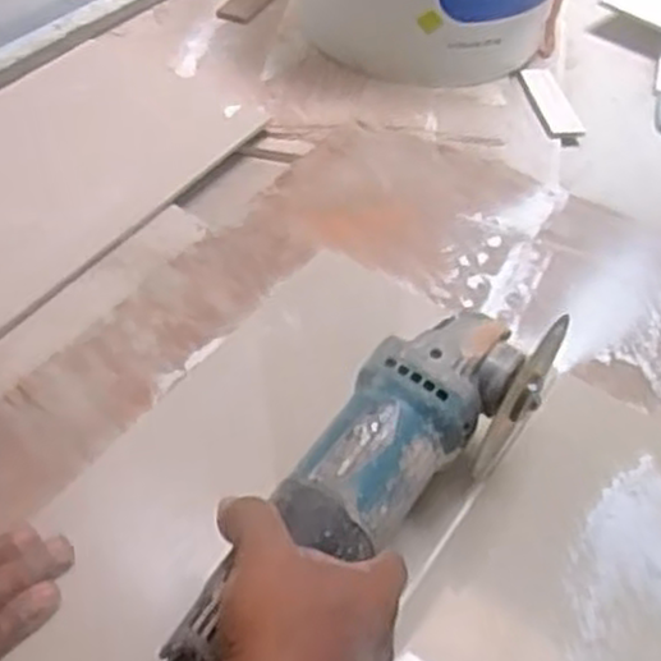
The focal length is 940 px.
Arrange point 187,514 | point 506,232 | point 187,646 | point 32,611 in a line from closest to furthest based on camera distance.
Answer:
1. point 187,646
2. point 32,611
3. point 187,514
4. point 506,232

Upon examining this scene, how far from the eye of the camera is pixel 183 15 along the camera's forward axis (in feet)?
3.25

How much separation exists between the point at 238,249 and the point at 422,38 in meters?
0.30

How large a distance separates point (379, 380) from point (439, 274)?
0.20m

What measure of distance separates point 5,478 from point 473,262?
1.159 ft

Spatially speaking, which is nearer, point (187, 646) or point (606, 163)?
point (187, 646)

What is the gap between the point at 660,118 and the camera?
0.89 meters

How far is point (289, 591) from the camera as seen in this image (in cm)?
41.7

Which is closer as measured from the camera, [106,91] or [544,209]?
[544,209]

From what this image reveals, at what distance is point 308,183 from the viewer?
772 mm

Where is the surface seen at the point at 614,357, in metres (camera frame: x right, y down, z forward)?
(0.188, 0.016, 0.645)

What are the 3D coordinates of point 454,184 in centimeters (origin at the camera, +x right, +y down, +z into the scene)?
(10.0, -11.8, 75.9)

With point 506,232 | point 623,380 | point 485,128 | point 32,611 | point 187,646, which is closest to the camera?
point 187,646

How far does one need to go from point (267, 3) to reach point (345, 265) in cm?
43.2

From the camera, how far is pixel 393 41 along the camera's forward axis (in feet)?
2.84

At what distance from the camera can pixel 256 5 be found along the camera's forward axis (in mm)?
987

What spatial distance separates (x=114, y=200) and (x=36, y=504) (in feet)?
0.94

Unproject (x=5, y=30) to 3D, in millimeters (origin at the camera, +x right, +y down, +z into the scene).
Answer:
(-326, -301, 902)

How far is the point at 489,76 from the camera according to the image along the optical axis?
89.6cm

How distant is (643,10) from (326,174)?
439mm

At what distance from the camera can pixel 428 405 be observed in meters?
0.49

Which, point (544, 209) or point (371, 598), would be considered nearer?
point (371, 598)

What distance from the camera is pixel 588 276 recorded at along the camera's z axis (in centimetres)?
69.3
